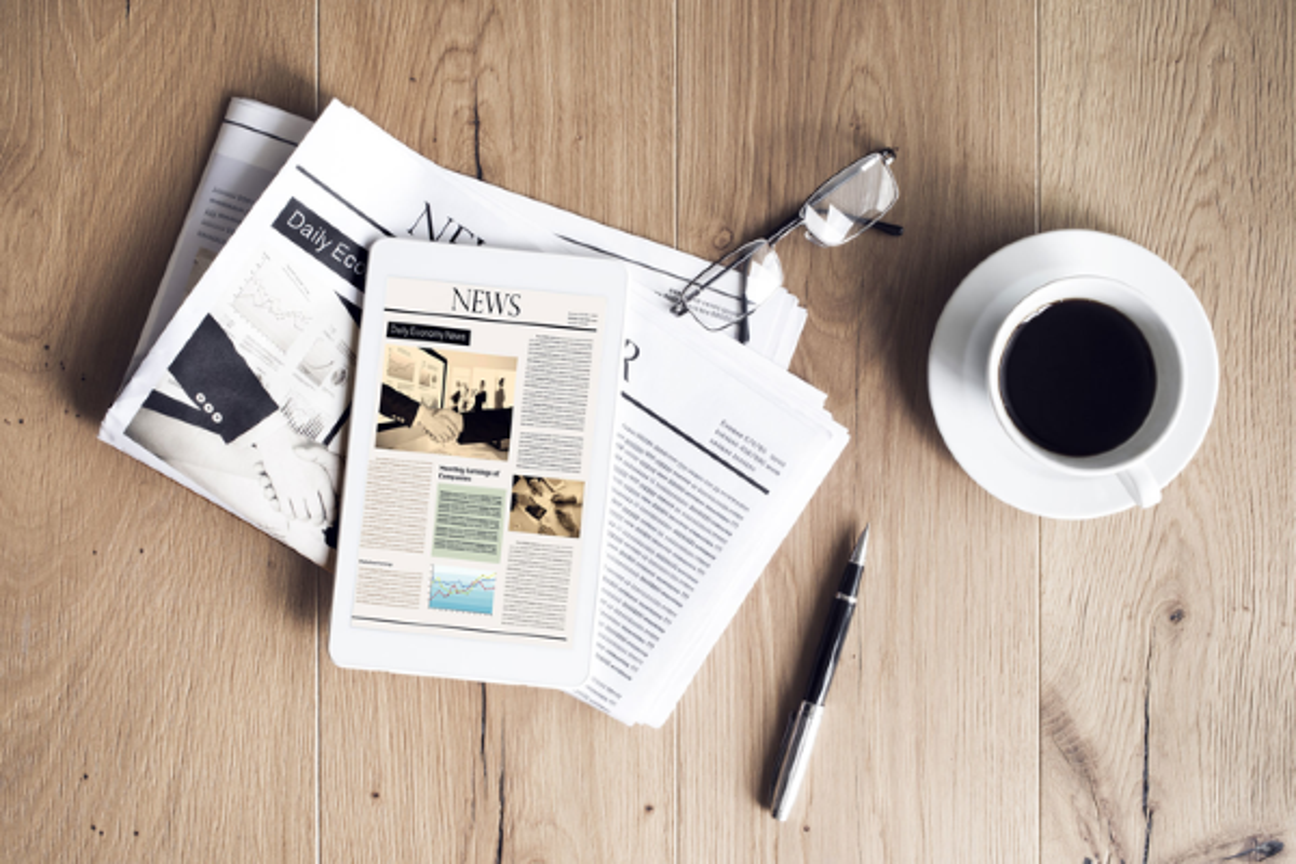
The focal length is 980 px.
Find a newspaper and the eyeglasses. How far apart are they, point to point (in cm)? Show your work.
Newspaper: pixel (301, 348), depth: about 47.9 cm
Eyeglasses: pixel (821, 227), depth: about 47.2 cm
Gap across the image: about 26.1 cm
Depth gap = 47.9 - 47.2 = 0.7 cm
Straight-line distance = sqrt(gap across the image^2 + depth gap^2) = sqrt(26.1^2 + 0.7^2) = 26.1 cm
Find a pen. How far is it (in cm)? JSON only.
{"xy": [817, 687], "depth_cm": 48.0}
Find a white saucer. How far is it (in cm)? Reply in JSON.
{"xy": [973, 357], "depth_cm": 45.9}
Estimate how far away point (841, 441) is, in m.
0.473
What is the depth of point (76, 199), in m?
0.496
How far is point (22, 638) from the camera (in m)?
0.501
